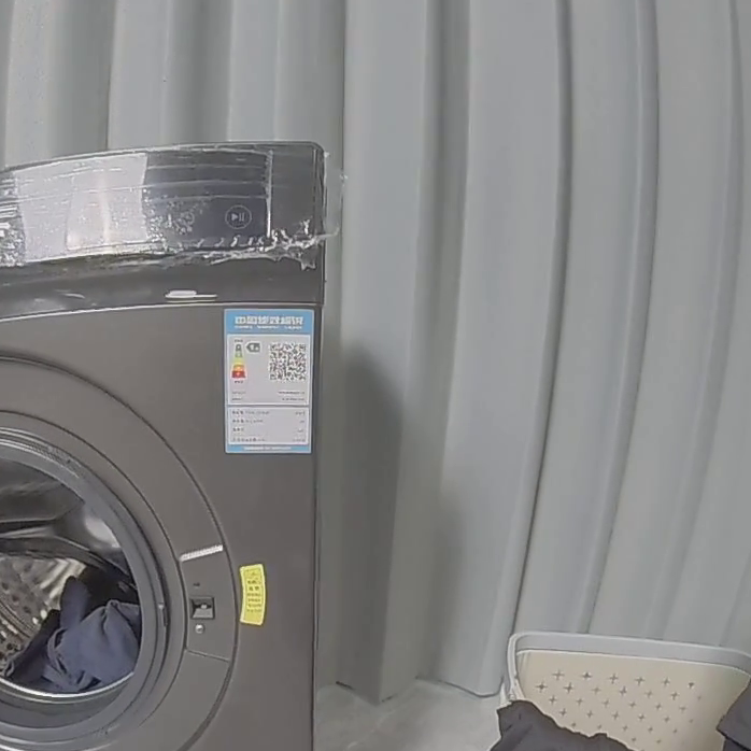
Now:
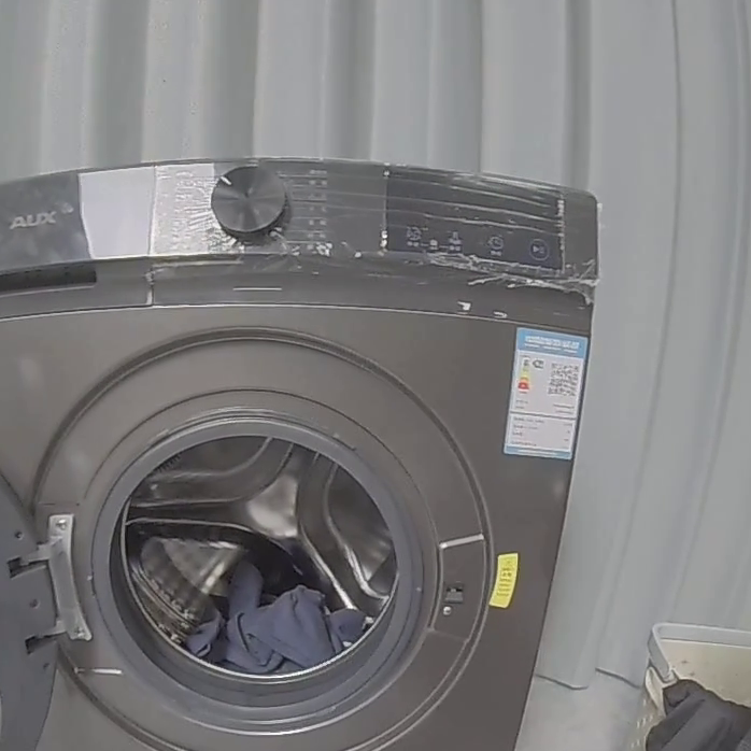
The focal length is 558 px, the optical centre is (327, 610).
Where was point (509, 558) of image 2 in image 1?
[253, 570]
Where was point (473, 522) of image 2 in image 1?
[209, 532]
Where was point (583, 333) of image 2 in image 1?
[310, 307]
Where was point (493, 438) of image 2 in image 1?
[213, 438]
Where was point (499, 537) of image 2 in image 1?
[238, 547]
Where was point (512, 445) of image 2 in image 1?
[234, 443]
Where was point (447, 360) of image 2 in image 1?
[150, 358]
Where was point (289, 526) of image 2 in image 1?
[115, 539]
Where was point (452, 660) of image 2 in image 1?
[217, 681]
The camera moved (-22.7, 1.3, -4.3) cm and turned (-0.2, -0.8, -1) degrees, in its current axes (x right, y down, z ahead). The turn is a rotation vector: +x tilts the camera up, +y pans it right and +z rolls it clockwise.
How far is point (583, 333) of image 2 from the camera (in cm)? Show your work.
Match in image 1: (310, 307)
Lens distortion: too large to triangulate
Depth by eye ≈ 42.8 cm
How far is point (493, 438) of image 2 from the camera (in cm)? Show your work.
Match in image 1: (213, 438)
Lens distortion: too large to triangulate
Depth by eye ≈ 46.7 cm
